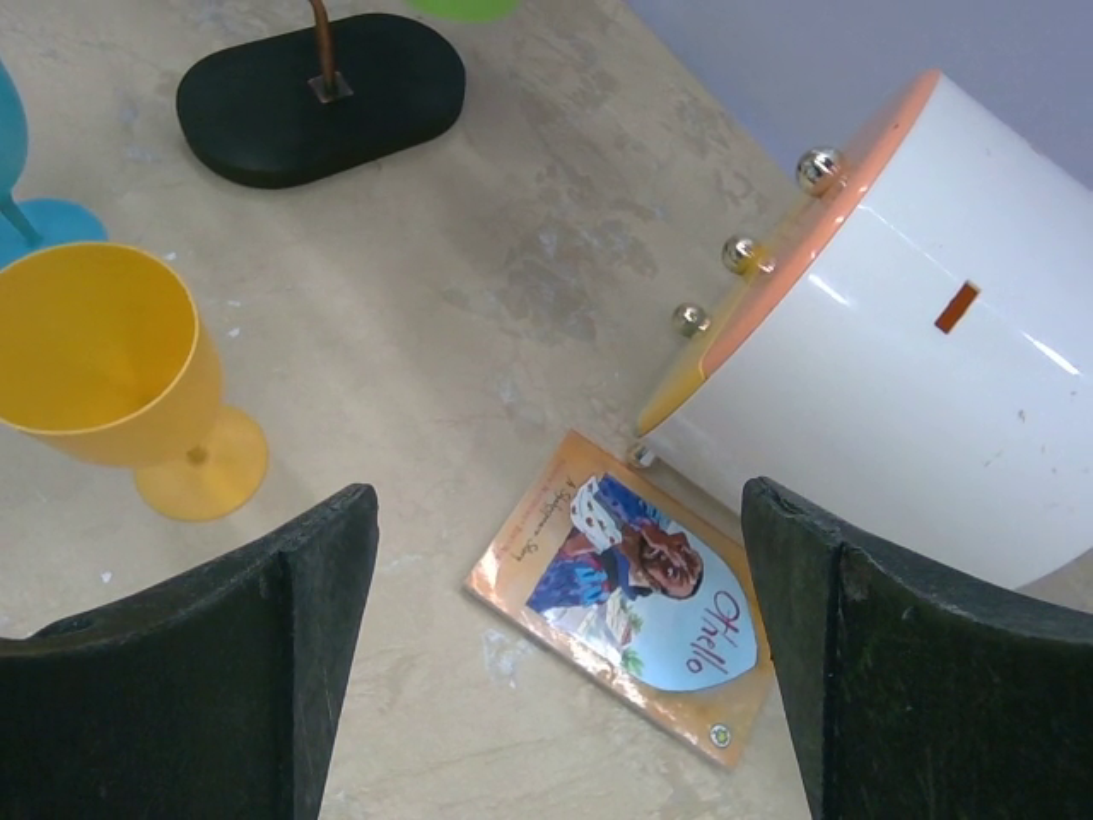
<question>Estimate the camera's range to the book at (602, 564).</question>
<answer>Maybe 43.2 centimetres.</answer>
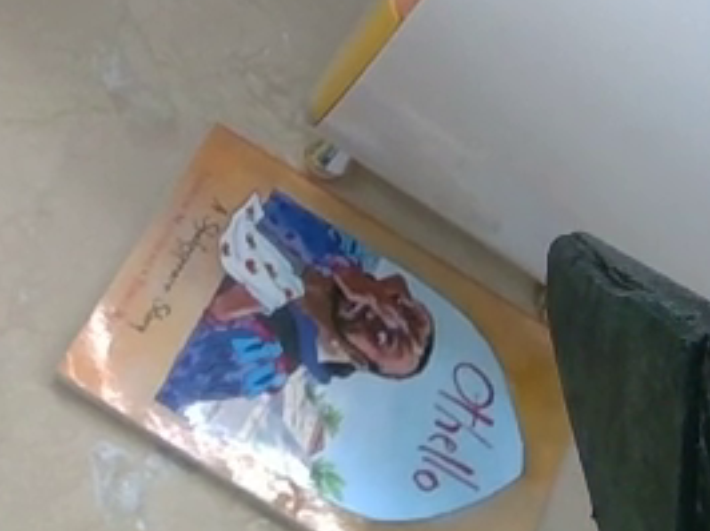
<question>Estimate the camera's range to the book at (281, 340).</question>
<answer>Maybe 43.0 centimetres.</answer>
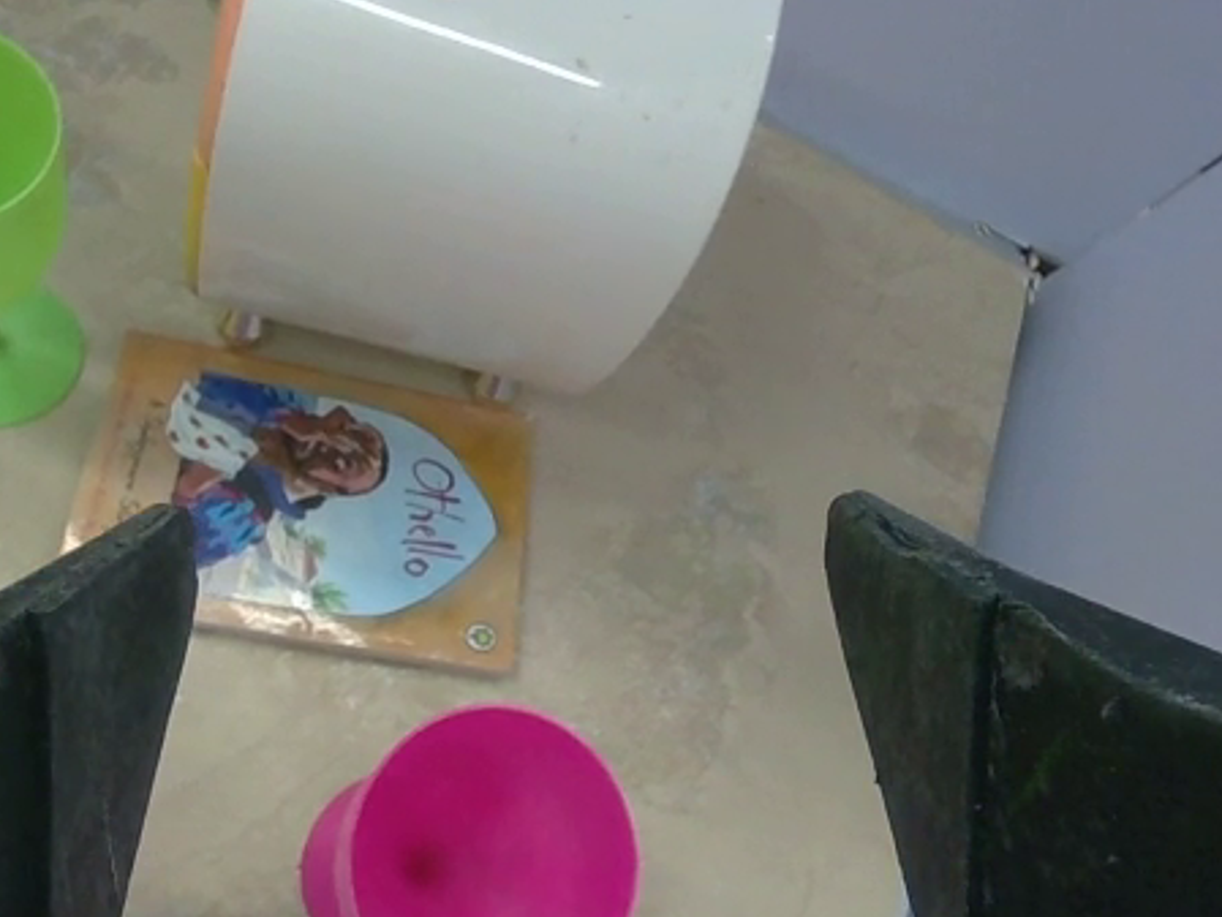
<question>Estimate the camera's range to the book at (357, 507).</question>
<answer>Maybe 48.8 centimetres.</answer>
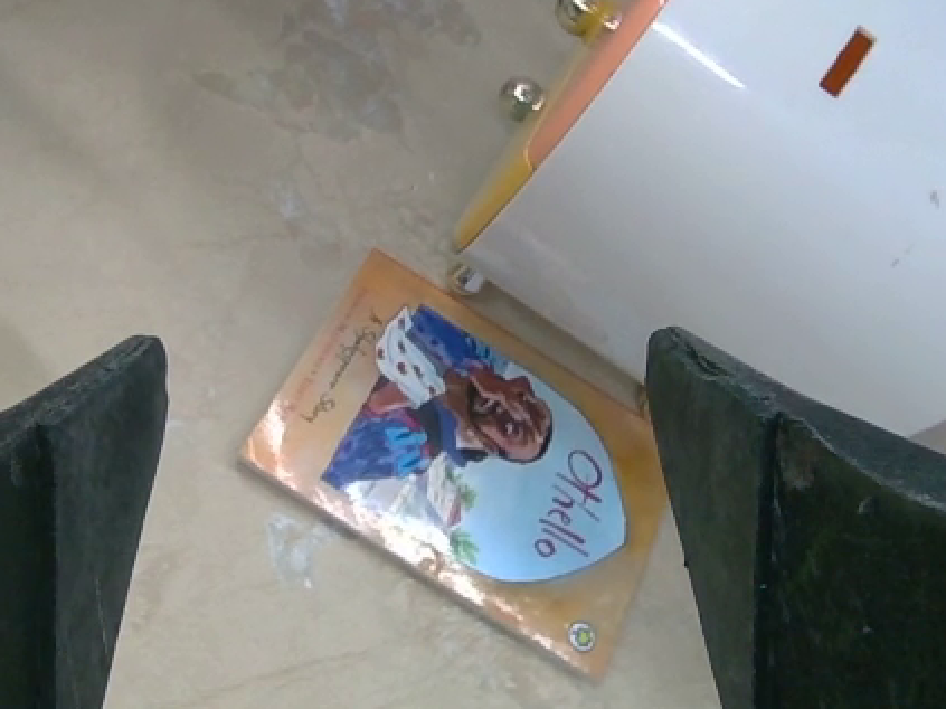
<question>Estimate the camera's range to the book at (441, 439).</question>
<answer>Maybe 43.3 centimetres.</answer>
